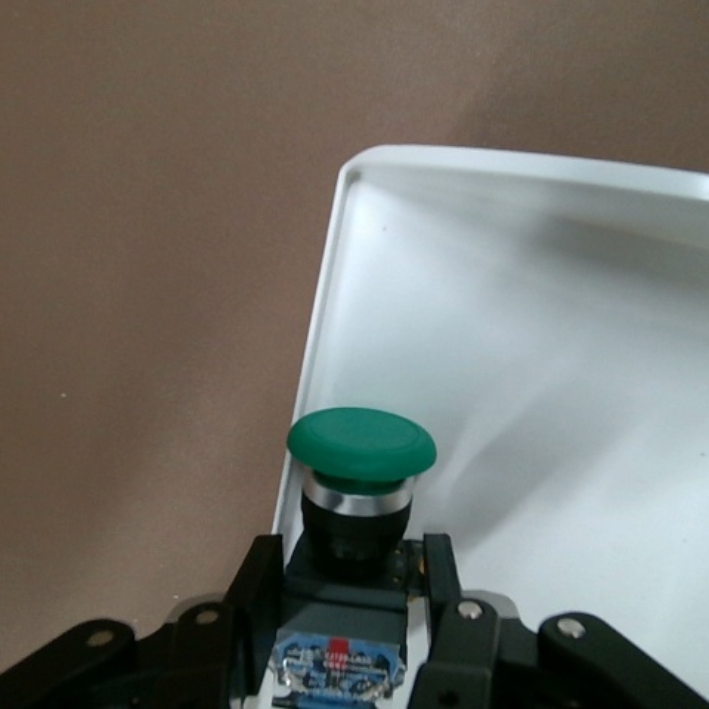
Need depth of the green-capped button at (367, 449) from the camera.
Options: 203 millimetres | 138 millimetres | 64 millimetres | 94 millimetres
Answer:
138 millimetres
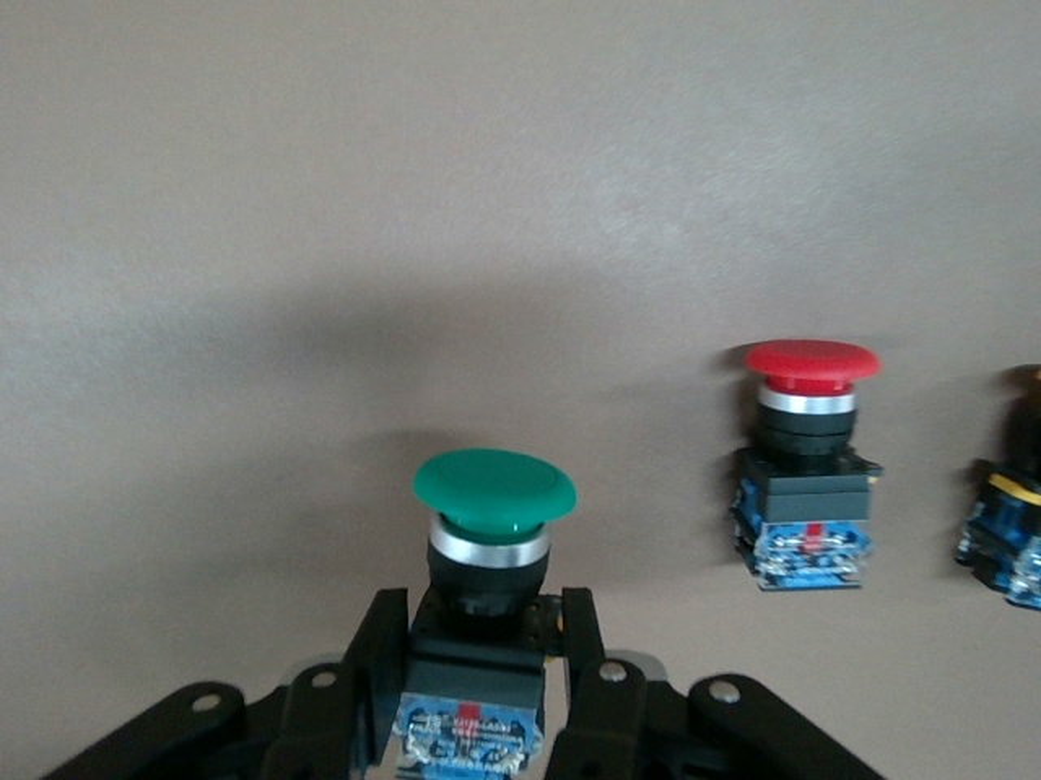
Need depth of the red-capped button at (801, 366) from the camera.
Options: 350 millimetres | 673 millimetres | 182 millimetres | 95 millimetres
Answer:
182 millimetres
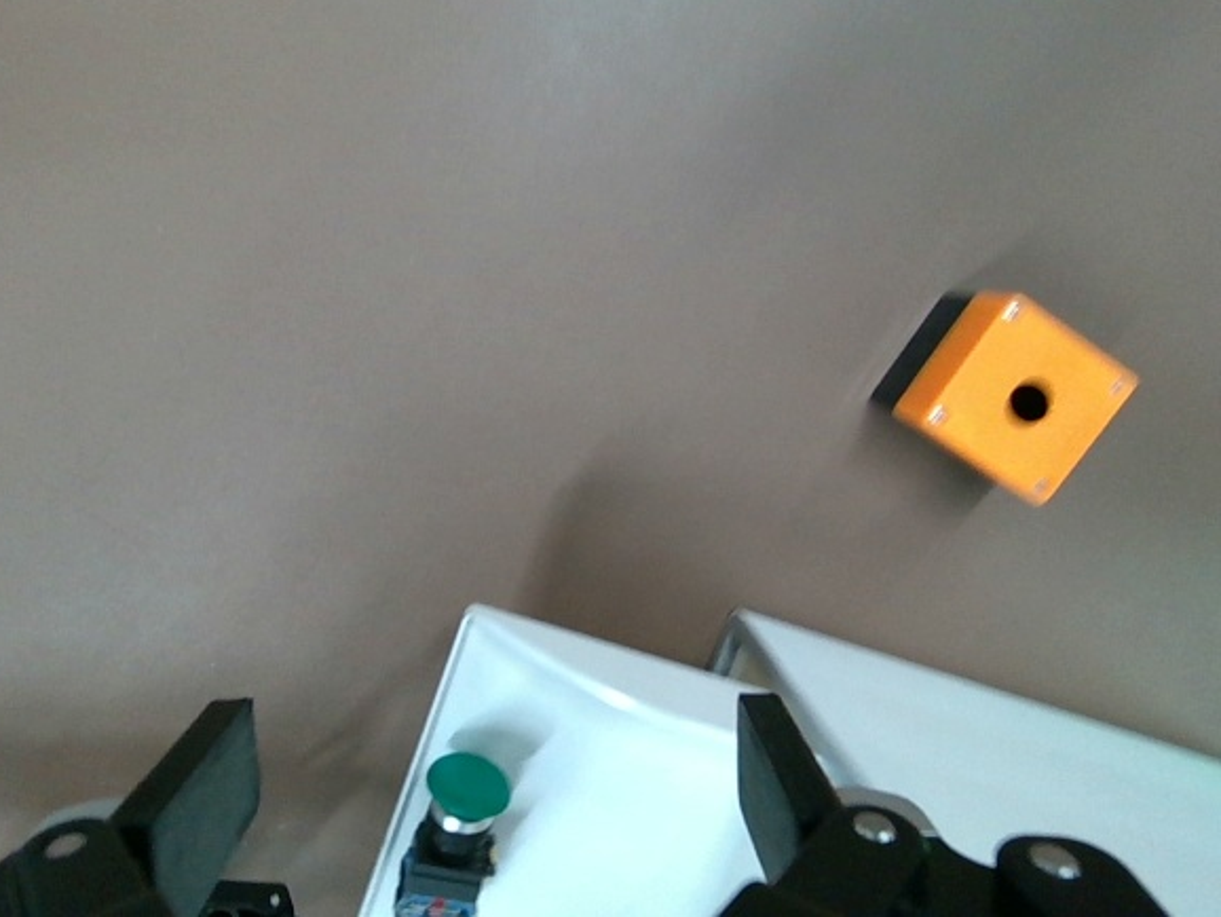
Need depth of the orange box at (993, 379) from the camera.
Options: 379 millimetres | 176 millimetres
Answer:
379 millimetres
